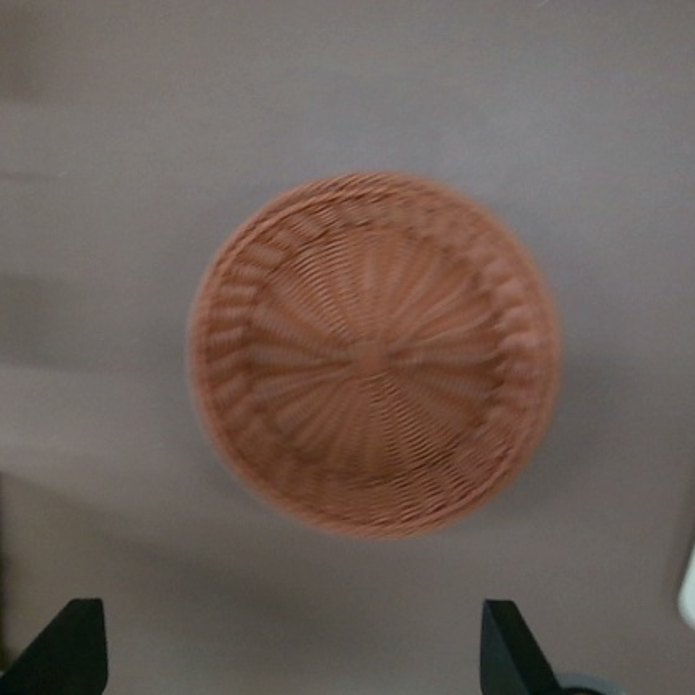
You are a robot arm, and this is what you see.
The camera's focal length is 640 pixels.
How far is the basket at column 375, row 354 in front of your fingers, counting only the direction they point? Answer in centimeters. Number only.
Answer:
39.7
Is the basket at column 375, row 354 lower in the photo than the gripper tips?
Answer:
no
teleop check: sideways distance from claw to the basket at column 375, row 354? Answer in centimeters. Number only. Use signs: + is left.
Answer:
-4.0
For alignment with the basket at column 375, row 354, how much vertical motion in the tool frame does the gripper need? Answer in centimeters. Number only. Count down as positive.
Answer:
-3.1
